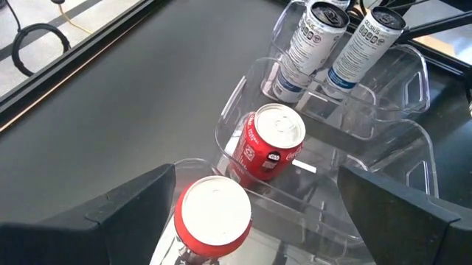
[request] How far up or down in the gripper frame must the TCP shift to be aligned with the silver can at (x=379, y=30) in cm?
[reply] up 8.1 centimetres
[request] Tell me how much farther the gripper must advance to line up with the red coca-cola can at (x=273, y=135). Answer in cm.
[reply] 12.5 centimetres
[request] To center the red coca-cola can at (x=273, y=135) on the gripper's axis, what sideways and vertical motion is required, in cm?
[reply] right 2.4 centimetres, down 2.6 centimetres
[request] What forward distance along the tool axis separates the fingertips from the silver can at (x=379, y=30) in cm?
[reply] 28.7 centimetres
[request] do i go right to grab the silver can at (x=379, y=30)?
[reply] yes
